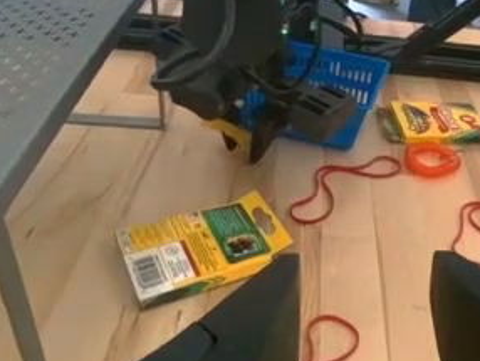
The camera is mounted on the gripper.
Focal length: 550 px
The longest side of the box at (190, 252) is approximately 11.4 cm.
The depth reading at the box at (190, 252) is 39.0 cm.
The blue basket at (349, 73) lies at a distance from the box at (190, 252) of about 29.3 cm.
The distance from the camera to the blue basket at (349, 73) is 59.4 cm.
